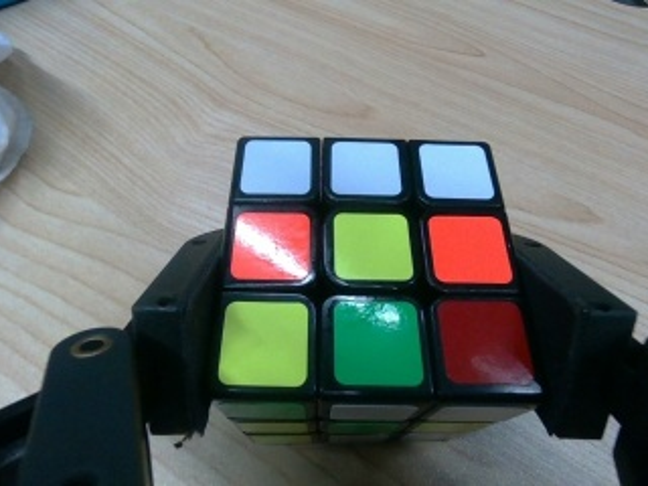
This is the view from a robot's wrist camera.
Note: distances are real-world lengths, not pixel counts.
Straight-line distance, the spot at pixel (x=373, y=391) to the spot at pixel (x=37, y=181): 15.2 cm.
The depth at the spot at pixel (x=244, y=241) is 7.5 cm.
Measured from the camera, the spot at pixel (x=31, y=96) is 17.9 cm away.
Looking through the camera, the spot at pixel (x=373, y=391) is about 6.4 cm away.
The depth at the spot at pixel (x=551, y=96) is 18.7 cm.
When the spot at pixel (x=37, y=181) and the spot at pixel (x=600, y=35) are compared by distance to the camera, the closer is the spot at pixel (x=37, y=181).
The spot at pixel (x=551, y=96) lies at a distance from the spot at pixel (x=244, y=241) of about 16.9 cm.
